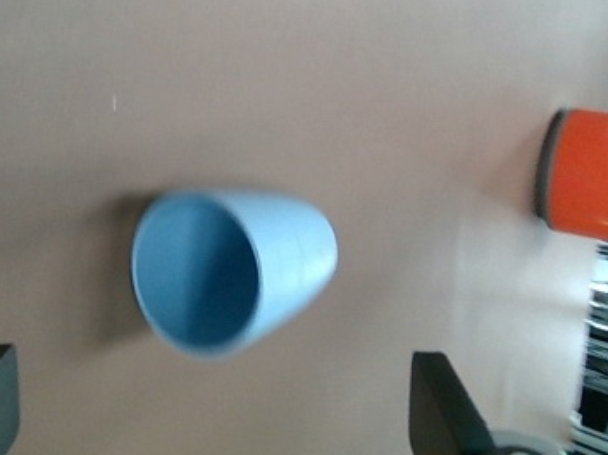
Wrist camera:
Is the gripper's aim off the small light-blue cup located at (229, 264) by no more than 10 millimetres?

no

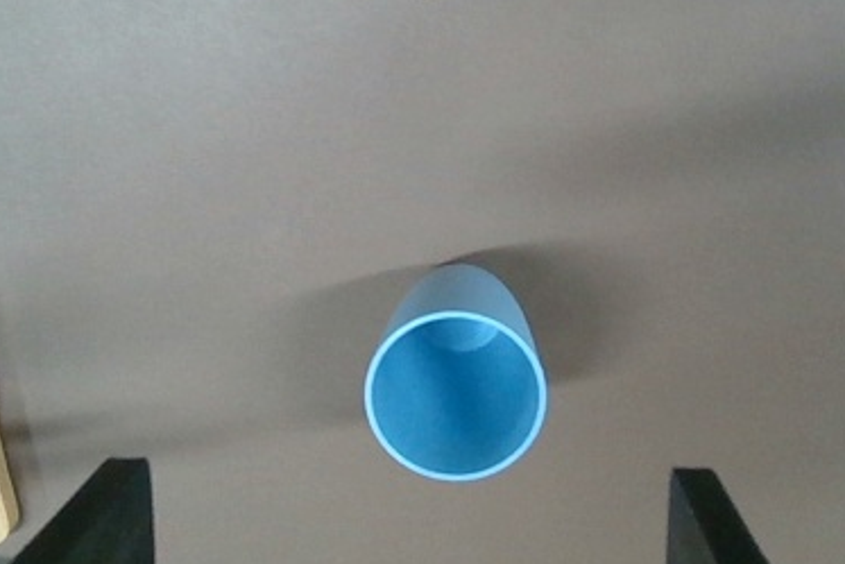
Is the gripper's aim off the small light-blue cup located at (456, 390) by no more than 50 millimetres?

no

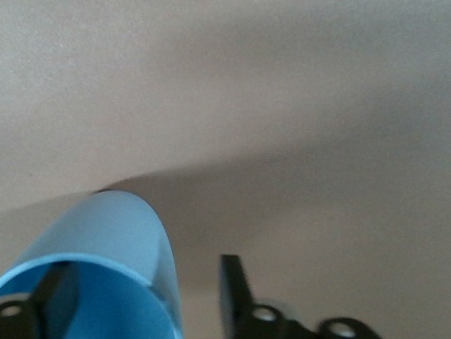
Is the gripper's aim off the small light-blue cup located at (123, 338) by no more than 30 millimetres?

no

